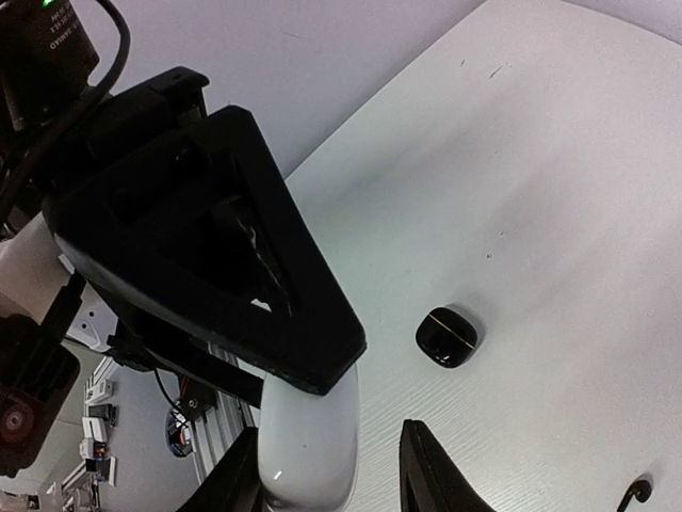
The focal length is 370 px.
Work out how far pixel (x=618, y=306) is from the camera's viewpoint. Measure in meters. Answer in a sentence. Pixel (x=618, y=306) appears at a camera distance of 0.23 m.
Work out how far pixel (x=595, y=361) is from the camera's viewpoint. Measure in meters. Answer in a sentence. Pixel (x=595, y=361) appears at a camera distance of 0.23 m.
Work out how far the white charging case at (x=309, y=448) is from the camera's viewpoint. Measure in meters. Answer in a sentence. The white charging case at (x=309, y=448) appears at a camera distance of 0.07 m.
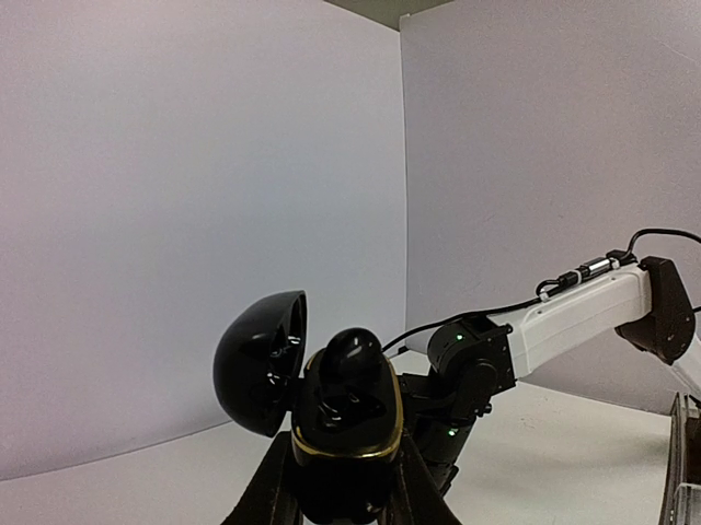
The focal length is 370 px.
Work out how far the open black charging case at (x=345, y=420) is from the camera's viewpoint. Measure in meters. Answer in a sentence. The open black charging case at (x=345, y=420) appears at a camera distance of 0.07 m.
Work out how far pixel (x=558, y=178) is from the camera's viewpoint. Measure in meters. Answer in a sentence. Pixel (x=558, y=178) appears at a camera distance of 0.70 m.
Work out how far pixel (x=134, y=346) is from the camera's viewpoint. Measure in meters. Answer in a sentence. Pixel (x=134, y=346) appears at a camera distance of 0.54 m.
